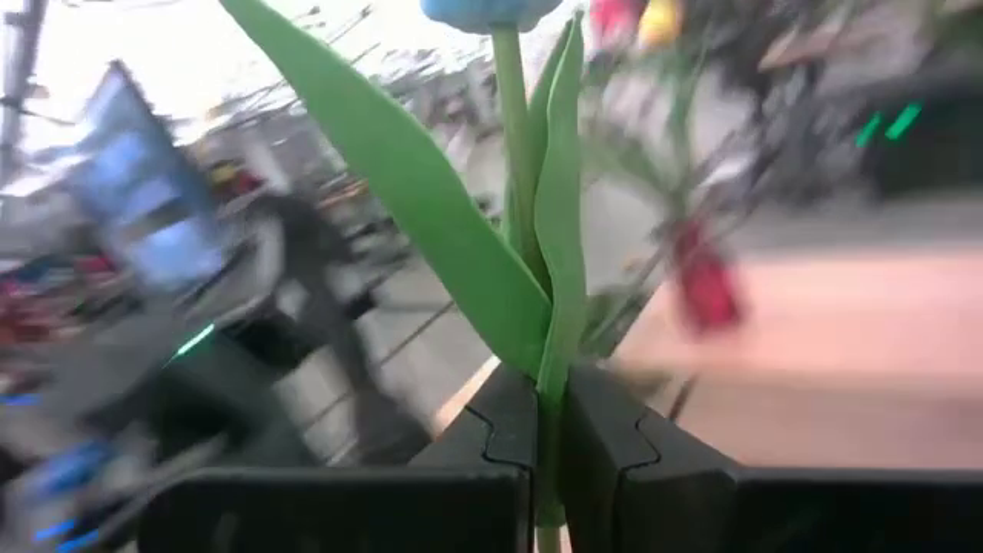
Question: With x increasing rightward in the image, would sorting the list [the red vase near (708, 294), the long leaf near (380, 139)] by descending x leave it unchanged?
Answer: Yes.

Question: In a Cartesian frame with y pointing up over the image, would subtracting the y of the red vase from the y of the long leaf give a negative or positive number?
Answer: Positive.

Question: When the long leaf is pulled away from the red vase, which side of the long leaf goes first, left or right?
Answer: Left.

Question: If a ripple spread out evenly in all directions from the camera, which object would it pass second, the long leaf or the red vase?
Answer: The red vase.

Question: If a lamp at the camera lit two equally pale objects, which would get less light, the long leaf or the red vase?
Answer: The red vase.

Question: In top-left-origin pixel coordinates, would checking whether the y of the long leaf is below the y of the red vase numerically return true?
Answer: Yes.

